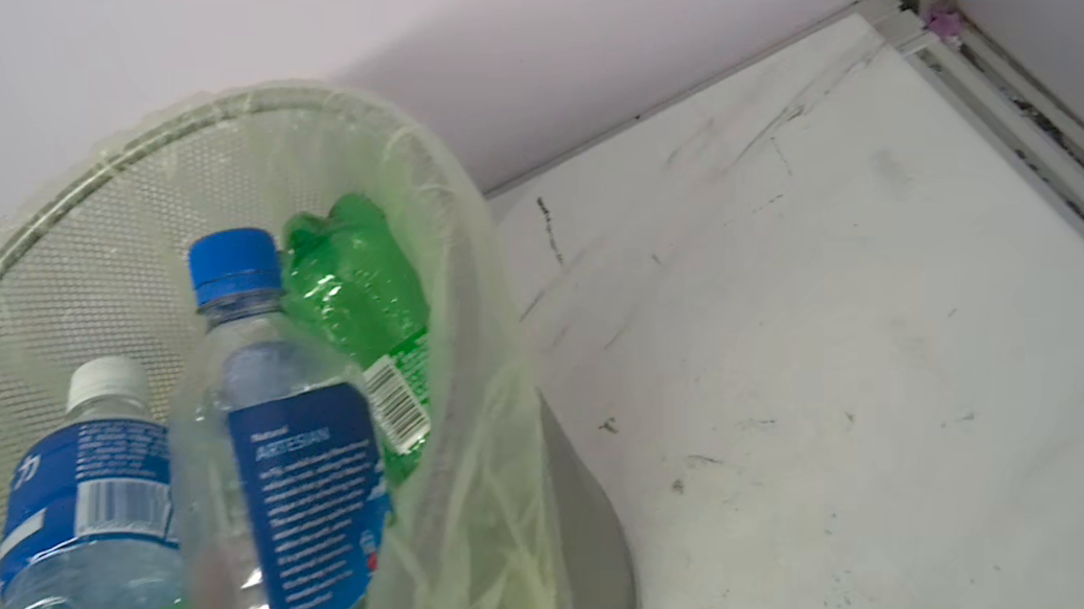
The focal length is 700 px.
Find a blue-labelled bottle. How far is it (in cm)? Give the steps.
Position in the image: (283, 506)
Opposite edges: (176, 496), (382, 463)
Size in pixels = √((382 − 176)² + (496 − 463)²) = 209 px
Real size ≈ 6.5 cm
Depth = focal length × real size / size in pixels = 700 × 6.5 / 209 = 21.8 cm
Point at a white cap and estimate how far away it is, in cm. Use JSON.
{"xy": [109, 375], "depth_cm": 28.8}
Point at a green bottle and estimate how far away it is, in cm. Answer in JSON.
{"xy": [353, 283], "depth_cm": 28.2}
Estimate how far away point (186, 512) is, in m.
0.226
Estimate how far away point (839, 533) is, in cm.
36.9
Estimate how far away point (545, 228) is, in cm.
56.3
